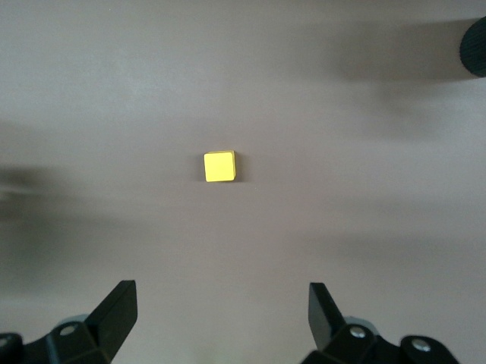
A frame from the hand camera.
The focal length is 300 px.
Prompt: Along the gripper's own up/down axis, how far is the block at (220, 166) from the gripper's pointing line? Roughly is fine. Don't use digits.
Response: Five centimetres up

